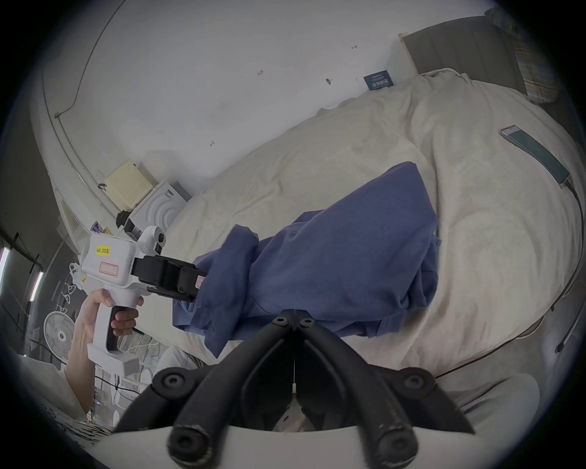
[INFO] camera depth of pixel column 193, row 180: 1465 millimetres
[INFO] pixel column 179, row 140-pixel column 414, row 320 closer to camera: pixel column 414, row 320
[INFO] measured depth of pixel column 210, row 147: 1204 millimetres
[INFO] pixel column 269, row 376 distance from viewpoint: 60 millimetres
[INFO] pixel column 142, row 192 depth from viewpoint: 1250 millimetres
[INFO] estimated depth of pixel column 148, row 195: 1122 millimetres
